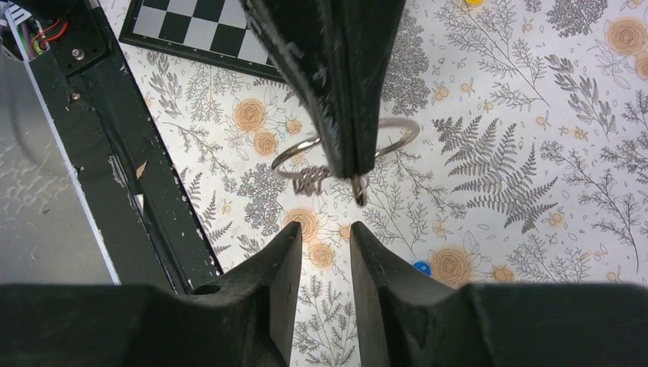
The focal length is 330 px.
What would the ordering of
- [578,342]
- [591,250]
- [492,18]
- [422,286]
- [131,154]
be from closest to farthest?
[578,342] → [422,286] → [591,250] → [492,18] → [131,154]

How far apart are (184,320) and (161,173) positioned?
418 mm

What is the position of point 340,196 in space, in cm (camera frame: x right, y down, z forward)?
(1.5, 1.0, 38.0)

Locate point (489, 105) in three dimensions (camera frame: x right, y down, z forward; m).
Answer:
(0.181, -0.091, 0.367)

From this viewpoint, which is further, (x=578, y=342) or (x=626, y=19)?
(x=626, y=19)

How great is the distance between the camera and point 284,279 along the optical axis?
0.091 m

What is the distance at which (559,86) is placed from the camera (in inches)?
14.13

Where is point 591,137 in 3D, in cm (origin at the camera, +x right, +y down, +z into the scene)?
(28.4, -5.4, 35.1)

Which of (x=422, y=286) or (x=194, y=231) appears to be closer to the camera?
(x=422, y=286)

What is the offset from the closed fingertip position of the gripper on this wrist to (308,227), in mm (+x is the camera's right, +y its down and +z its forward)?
(-21, 28, 233)

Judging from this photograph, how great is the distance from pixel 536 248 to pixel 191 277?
0.392 m

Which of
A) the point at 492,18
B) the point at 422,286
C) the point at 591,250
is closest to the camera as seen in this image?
the point at 422,286

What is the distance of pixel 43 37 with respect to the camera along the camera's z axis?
0.445 m

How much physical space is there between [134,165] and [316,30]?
1.330 feet

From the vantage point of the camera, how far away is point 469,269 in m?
0.357

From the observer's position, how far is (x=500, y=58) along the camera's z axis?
0.369m

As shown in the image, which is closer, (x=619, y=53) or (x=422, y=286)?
(x=422, y=286)

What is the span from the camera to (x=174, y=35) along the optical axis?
1.309 ft

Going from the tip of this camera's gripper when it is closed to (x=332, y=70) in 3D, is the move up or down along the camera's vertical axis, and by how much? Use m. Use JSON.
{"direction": "up", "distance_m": 0.053}

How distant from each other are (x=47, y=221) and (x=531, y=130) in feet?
1.964

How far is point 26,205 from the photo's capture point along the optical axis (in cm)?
42.9

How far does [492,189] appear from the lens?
360mm

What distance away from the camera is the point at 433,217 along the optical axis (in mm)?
366

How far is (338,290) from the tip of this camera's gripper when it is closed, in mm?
245

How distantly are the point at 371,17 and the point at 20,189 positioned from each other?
1.781 feet

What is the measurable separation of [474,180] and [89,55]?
0.504 metres

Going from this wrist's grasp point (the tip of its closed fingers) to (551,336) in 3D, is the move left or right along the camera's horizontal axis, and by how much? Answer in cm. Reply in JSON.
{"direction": "right", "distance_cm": 2.1}
